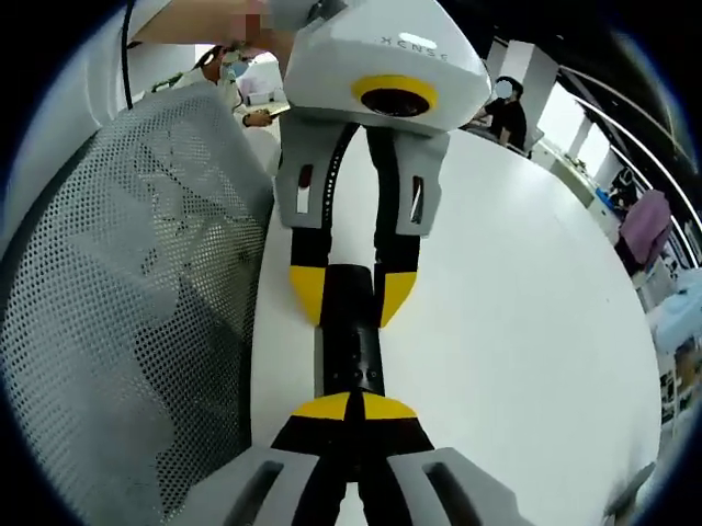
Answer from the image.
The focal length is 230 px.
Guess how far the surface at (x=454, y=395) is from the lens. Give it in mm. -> Approximately 146 millimetres.
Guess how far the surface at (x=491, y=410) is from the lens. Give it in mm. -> Approximately 139 millimetres.
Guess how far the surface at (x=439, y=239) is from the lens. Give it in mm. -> Approximately 237 millimetres.
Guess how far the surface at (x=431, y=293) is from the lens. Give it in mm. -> Approximately 195 millimetres.
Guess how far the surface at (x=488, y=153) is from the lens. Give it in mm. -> Approximately 496 millimetres.
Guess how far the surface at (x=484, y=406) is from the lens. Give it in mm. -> Approximately 141 millimetres.
